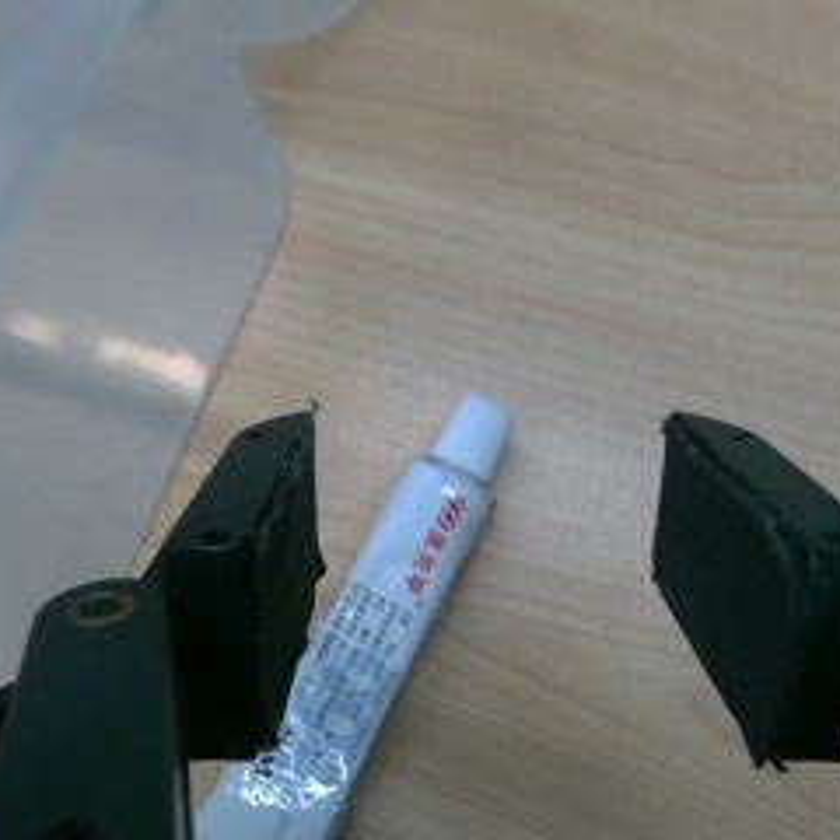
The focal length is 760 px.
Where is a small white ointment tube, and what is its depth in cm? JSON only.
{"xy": [281, 796], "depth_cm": 14.8}
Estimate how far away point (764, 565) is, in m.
0.075
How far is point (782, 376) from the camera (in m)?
0.180
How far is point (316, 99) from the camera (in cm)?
21.2
